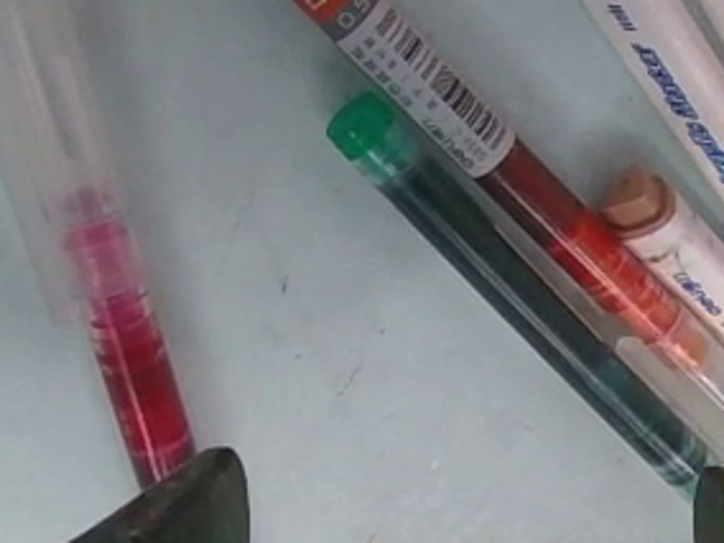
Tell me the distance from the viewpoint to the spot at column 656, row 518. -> 0.21 metres
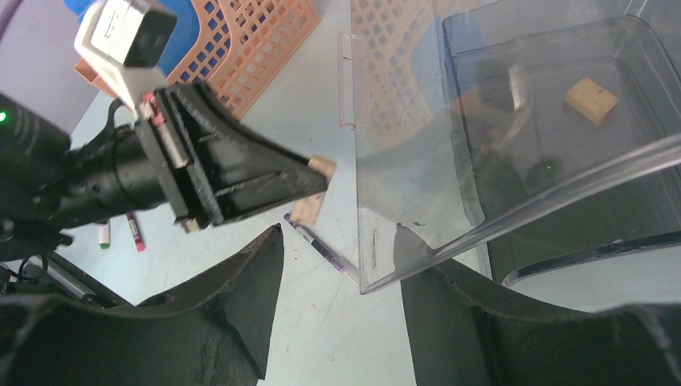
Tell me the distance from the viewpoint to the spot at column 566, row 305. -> 0.34 metres
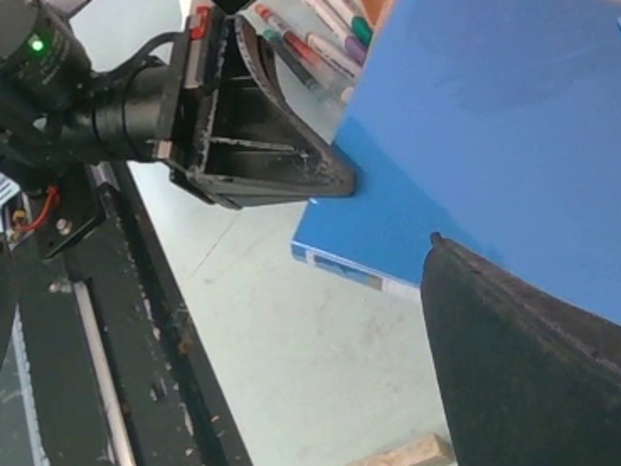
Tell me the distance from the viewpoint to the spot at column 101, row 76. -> 0.42 metres
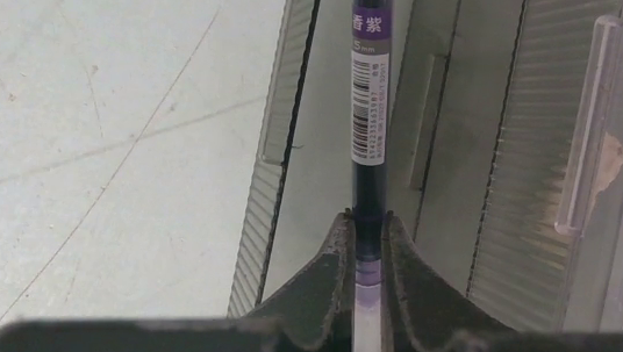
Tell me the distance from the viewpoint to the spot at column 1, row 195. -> 0.25 metres
